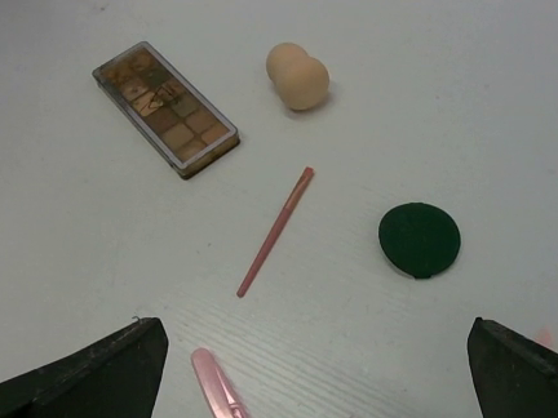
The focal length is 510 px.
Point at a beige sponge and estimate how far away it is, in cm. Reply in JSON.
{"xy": [297, 76], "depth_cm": 35.1}
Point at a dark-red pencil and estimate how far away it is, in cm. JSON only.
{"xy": [277, 231], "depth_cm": 33.3}
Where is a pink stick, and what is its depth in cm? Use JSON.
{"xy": [229, 410], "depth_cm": 28.4}
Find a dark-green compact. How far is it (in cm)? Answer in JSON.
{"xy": [420, 239], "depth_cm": 32.0}
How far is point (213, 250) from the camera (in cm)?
33.2
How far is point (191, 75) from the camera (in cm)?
40.0
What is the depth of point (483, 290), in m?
0.310
